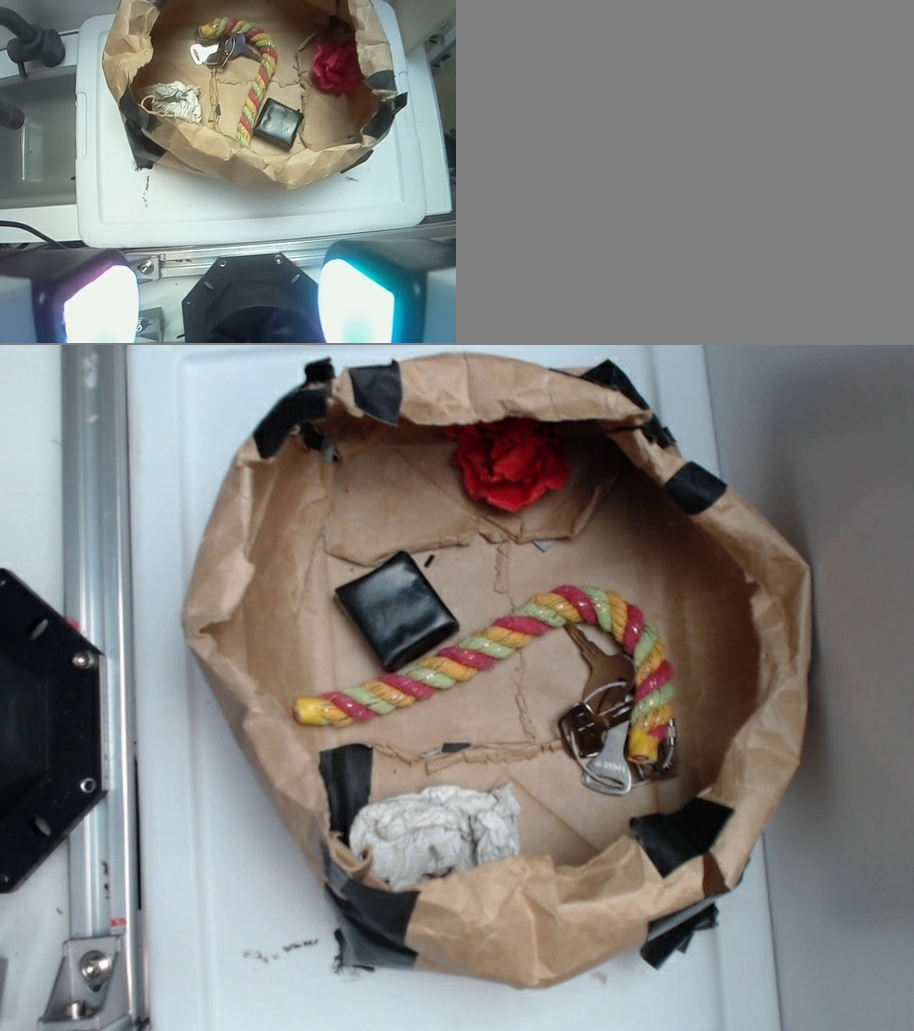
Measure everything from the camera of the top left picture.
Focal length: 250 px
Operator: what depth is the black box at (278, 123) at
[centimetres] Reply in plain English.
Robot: It's roughly 28 cm from the lens.
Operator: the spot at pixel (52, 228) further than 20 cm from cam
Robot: Yes.
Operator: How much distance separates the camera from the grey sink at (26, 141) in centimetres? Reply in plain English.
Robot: 31 cm.
